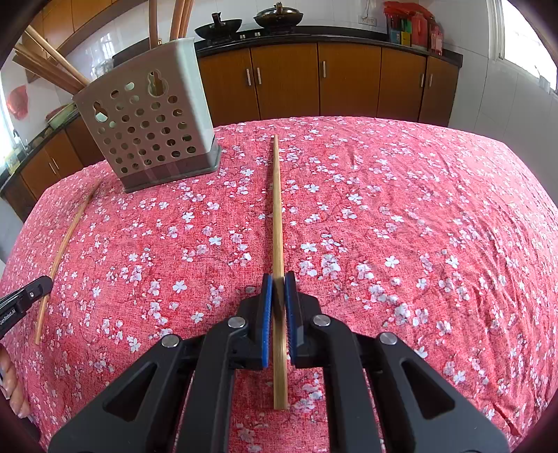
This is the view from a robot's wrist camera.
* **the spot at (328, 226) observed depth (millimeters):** 155
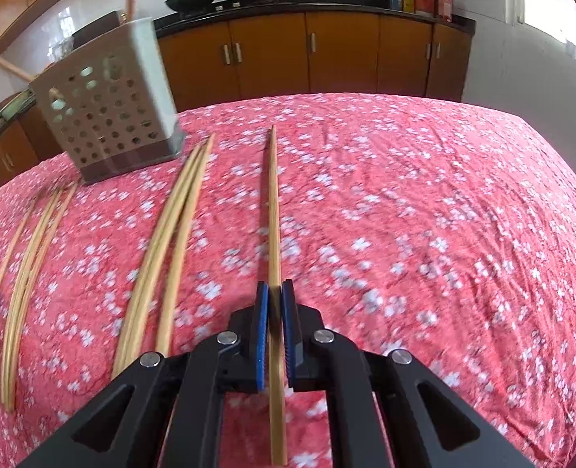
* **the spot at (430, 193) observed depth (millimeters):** 173
